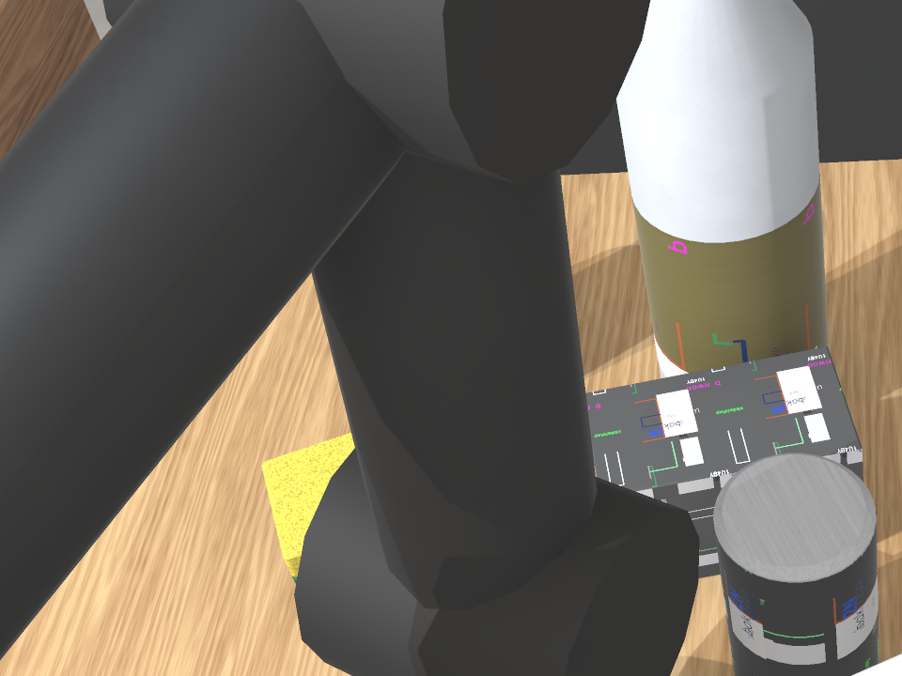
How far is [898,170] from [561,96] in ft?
1.997

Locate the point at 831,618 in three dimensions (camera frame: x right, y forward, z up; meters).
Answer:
(0.157, 0.670, -0.116)

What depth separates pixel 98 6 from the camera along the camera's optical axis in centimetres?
254.7

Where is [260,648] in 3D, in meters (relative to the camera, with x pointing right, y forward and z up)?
(-0.097, 0.825, -0.158)

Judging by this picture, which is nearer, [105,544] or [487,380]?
[487,380]

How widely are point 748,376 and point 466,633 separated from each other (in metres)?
0.287

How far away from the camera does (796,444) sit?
2.452 ft

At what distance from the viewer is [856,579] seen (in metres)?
0.661

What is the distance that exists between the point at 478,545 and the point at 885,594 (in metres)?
0.327

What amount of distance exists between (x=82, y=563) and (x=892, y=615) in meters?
0.427

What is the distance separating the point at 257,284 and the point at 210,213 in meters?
0.023

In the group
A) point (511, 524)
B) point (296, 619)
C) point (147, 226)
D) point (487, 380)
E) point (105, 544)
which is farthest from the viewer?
point (105, 544)

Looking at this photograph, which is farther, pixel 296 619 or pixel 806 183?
pixel 296 619

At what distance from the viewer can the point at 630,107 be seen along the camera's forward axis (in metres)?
0.708

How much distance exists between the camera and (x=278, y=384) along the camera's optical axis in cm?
95.2

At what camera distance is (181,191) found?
1.239ft

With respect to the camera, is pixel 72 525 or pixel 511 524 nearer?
pixel 72 525

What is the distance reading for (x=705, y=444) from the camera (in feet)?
2.486

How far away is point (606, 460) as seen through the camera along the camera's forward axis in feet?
2.503

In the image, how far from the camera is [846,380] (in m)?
0.868

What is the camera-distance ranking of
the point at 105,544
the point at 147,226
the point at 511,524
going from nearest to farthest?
the point at 147,226
the point at 511,524
the point at 105,544

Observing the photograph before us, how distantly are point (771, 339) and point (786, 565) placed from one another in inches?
6.41

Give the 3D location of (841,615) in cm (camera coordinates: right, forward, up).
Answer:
(16.1, 67.2, -11.5)
